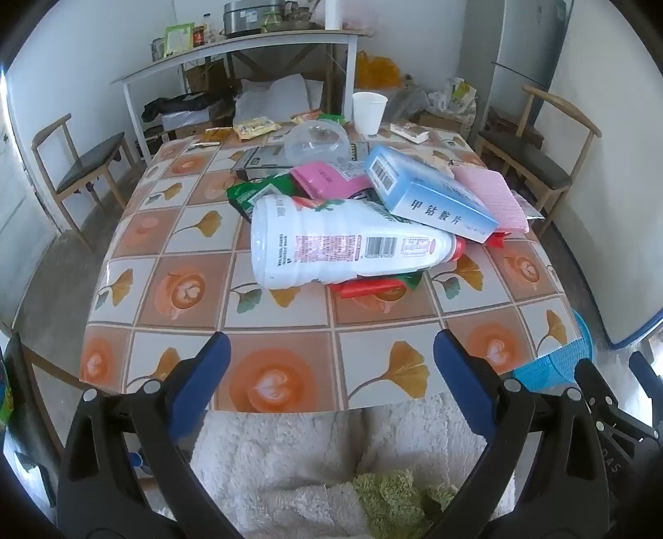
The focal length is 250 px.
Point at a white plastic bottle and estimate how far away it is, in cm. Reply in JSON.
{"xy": [302, 240], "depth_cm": 14.9}
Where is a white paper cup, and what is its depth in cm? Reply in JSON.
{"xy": [369, 105], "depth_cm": 43.6}
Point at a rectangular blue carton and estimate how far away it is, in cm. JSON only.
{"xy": [413, 190], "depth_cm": 16.8}
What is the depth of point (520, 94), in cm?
112.9
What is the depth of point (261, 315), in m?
0.22
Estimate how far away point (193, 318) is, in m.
0.21
